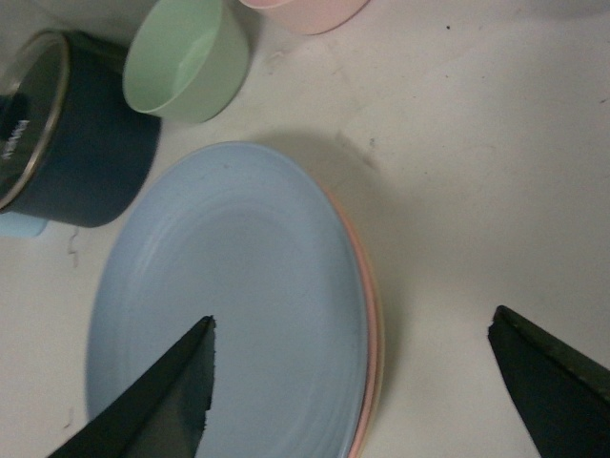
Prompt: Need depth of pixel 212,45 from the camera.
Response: 11 in

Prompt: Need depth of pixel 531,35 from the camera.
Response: 7 in

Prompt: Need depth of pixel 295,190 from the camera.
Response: 9 in

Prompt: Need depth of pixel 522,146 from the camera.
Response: 7 in

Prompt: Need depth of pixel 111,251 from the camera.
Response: 12 in

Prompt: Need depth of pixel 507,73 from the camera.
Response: 8 in

